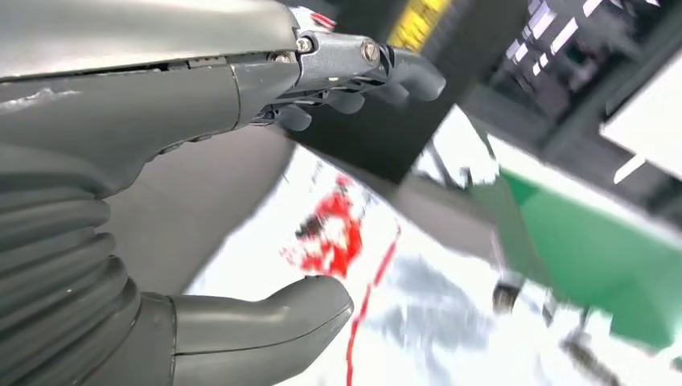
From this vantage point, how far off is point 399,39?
Depth: 295 millimetres.
